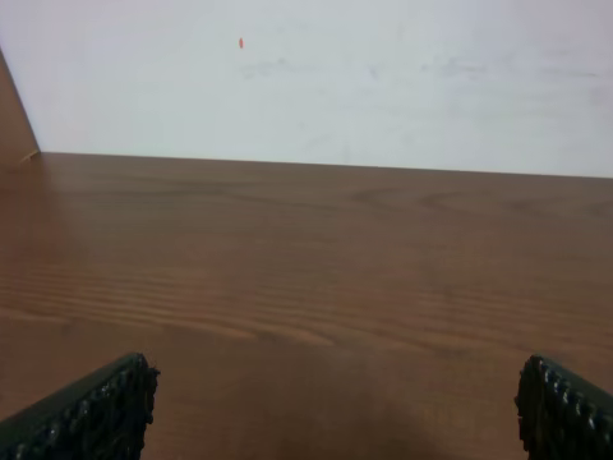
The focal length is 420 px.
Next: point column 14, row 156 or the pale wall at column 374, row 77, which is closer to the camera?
The pale wall at column 374, row 77.
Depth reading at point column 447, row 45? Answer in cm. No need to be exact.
51 cm.
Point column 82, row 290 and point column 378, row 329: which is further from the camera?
Point column 82, row 290.
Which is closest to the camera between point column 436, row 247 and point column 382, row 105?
Point column 436, row 247.
